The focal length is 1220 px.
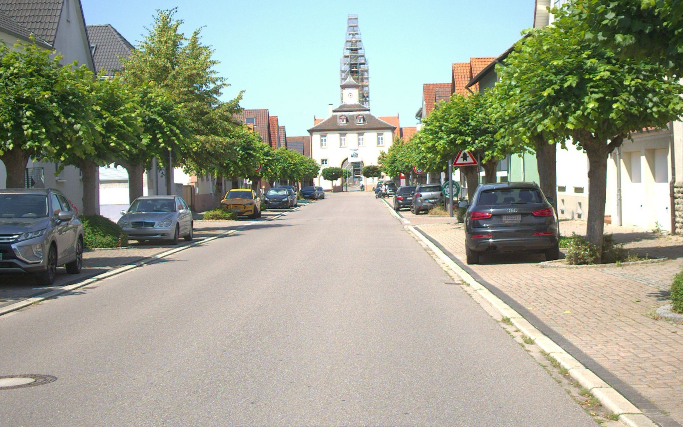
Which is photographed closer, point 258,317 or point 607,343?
point 607,343

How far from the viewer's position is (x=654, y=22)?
13272 millimetres

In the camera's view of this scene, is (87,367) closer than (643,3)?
Yes

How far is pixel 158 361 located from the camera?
34.8 feet

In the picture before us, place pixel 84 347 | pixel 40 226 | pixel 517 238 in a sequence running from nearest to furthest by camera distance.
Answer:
pixel 84 347
pixel 40 226
pixel 517 238

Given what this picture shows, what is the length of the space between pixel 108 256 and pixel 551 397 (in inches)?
845

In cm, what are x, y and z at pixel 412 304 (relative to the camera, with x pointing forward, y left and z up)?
(1599, -96, -124)

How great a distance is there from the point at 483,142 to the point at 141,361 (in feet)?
99.5

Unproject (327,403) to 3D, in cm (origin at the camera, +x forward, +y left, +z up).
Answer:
(861, 9, -136)

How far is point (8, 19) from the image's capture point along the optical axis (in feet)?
120

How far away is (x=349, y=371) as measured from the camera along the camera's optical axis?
32.9ft

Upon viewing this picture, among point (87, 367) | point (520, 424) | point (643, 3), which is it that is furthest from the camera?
point (643, 3)

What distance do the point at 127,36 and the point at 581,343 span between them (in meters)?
53.9

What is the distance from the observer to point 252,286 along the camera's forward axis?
19157mm

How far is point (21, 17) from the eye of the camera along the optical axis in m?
41.4

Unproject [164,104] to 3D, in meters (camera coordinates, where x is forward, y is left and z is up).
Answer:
(39.19, 5.62, 3.36)

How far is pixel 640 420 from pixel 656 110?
1369 cm

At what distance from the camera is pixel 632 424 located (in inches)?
313

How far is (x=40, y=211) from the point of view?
23362mm

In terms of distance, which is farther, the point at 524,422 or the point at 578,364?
the point at 578,364

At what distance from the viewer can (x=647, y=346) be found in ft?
37.6

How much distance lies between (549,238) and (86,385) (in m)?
15.0

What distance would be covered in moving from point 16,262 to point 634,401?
44.3 feet
